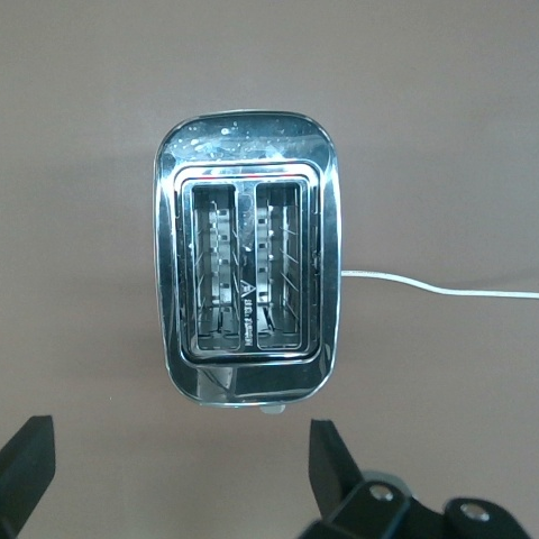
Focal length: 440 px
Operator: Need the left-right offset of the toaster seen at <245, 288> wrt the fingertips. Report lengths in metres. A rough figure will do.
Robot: 0.04 m to the right
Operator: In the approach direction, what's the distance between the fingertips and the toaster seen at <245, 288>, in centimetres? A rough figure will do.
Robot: 20 cm
